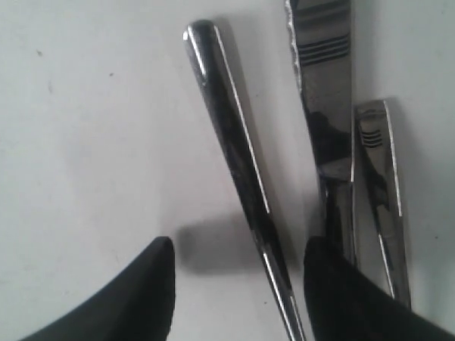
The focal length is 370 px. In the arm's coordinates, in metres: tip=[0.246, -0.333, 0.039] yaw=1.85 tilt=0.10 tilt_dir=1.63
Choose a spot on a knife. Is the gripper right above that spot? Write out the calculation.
Knife: pixel (328, 84)
Going straight down, the gripper lands at: (238, 252)
Offset right in the image ≈ 0.025 m
Offset up in the image ≈ 0.056 m
Image right, in the arm's axes = (cos(yaw), sin(yaw)) = (cos(1.85), sin(1.85)) = (-0.276, 0.961)
Image up, in the arm's axes = (-sin(yaw), cos(yaw)) = (-0.961, -0.276)
Move = offset right · image right + offset up · image up = 0.025 · (-0.276, 0.961) + 0.056 · (-0.961, -0.276) = (-0.061, 0.009) m
New position = tip + move = (0.246, -0.333) + (-0.061, 0.009) = (0.185, -0.324) m
Distance to move = √((-0.061)² + 0.009²) = 0.062 m
Lined up (within 0.02 m)? 0.062 ≥ 0.02, so no
